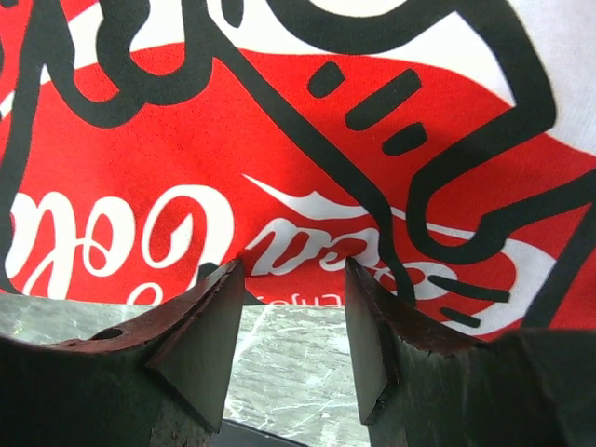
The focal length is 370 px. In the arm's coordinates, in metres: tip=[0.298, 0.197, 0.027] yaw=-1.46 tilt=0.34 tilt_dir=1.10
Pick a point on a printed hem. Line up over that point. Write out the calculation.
Printed hem: pixel (298, 296)
Where the gripper would land: (292, 266)
Gap right in the image ≈ 0.004 m
Gap up in the image ≈ -0.009 m
Image right, in the arm's axes = (cos(yaw), sin(yaw)) = (cos(-1.46), sin(-1.46)) = (0.111, -0.994)
Image up, in the arm's axes = (-sin(yaw), cos(yaw)) = (0.994, 0.111)
Move = gap right × image right + gap up × image up = 0.004 × (0.111, -0.994) + (-0.009) × (0.994, 0.111) = (-0.009, -0.005) m
Goal = tip + move = (0.298, 0.197) + (-0.009, -0.005) = (0.289, 0.192) m
Distance to move = √((-0.009)² + (-0.005)²) = 0.010 m
Lined up before the move (within 0.02 m)? 0.010 < 0.02, so yes
